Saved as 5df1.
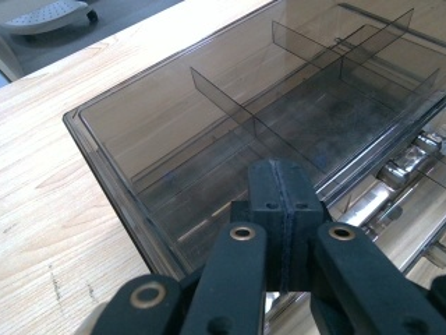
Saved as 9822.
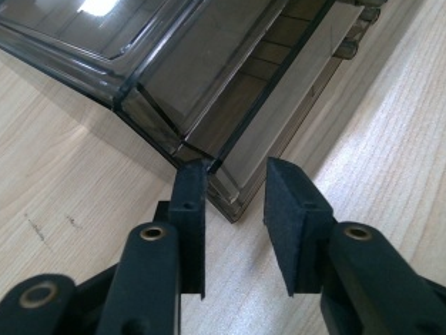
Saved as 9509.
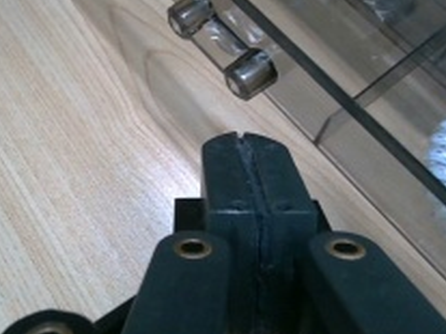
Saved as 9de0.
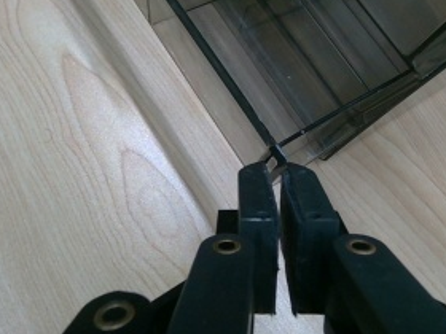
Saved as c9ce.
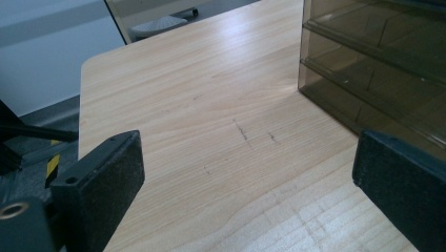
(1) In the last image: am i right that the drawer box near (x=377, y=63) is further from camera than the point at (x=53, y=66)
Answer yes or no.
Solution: No
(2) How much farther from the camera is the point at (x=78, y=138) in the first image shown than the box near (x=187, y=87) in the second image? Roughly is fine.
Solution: 7 centimeters
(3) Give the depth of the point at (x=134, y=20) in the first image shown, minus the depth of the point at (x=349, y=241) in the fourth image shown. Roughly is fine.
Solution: 154 centimeters
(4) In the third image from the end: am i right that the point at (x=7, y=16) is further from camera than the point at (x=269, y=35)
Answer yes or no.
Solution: Yes
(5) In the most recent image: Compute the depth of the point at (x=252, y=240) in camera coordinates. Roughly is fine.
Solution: 14 centimeters
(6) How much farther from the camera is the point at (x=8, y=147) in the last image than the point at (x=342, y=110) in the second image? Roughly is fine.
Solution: 86 centimeters
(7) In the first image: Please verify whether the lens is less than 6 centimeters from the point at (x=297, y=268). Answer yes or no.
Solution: No
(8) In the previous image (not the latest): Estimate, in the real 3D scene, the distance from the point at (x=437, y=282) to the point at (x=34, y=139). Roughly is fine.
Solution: 20 centimeters
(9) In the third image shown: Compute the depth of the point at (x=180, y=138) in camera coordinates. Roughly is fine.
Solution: 17 centimeters
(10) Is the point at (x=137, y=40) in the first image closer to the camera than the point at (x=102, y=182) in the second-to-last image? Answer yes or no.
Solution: No
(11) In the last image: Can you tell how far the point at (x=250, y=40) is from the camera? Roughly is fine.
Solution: 33 centimeters
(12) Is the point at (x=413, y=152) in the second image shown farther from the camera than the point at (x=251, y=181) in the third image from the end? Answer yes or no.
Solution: Yes
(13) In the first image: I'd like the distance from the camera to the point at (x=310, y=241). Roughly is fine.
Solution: 8 centimeters
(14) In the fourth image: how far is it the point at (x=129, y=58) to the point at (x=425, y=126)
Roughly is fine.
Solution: 16 centimeters
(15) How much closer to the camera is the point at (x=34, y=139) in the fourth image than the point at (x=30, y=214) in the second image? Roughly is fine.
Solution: 5 centimeters
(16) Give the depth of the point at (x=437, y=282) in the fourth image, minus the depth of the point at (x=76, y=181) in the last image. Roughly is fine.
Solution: 10 centimeters
